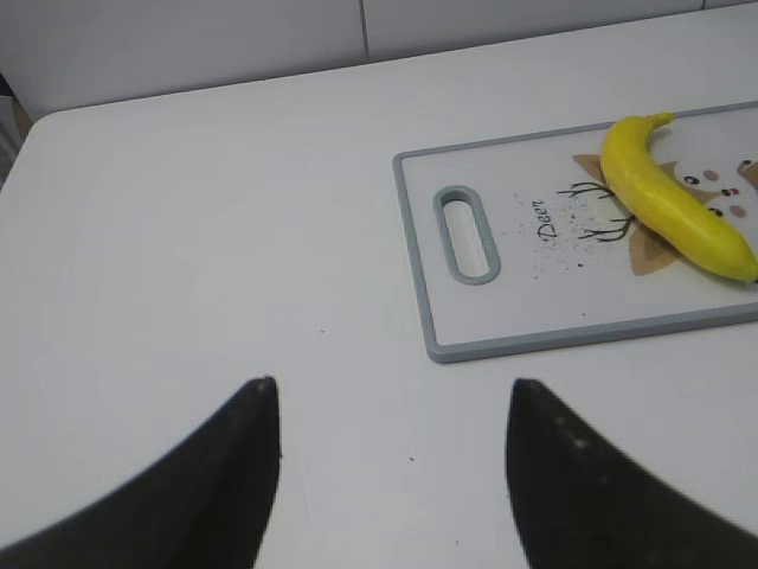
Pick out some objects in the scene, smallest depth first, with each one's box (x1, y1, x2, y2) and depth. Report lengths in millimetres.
white cutting board: [394, 103, 758, 363], 430 mm
yellow banana: [600, 113, 758, 282], 433 mm

